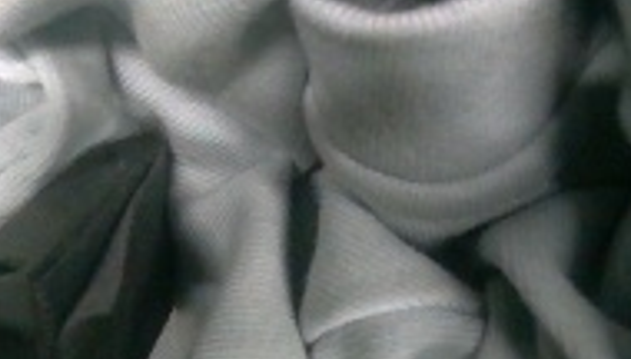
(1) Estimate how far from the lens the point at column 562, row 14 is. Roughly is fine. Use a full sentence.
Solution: The z-distance from the camera to the point at column 562, row 14 is 2 inches.
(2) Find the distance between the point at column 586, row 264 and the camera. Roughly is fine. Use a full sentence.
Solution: In this image, the depth of the point at column 586, row 264 is roughly 3 inches.
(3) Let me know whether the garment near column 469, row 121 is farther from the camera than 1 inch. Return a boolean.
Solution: true
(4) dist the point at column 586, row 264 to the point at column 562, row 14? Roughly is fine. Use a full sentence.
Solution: The straight-line distance between the point at column 586, row 264 and the point at column 562, row 14 is 1 inch.
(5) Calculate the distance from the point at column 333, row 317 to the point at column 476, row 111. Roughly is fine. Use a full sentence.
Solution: The point at column 476, row 111 lies at a distance from the point at column 333, row 317 of about 1 inch.
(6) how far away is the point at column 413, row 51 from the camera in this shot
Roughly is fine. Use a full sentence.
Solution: The picture puts the point at column 413, row 51 at a depth of 2 inches.
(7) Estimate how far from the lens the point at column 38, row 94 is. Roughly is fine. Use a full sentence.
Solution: From where the picture was taken, the point at column 38, row 94 is about 3 inches away.
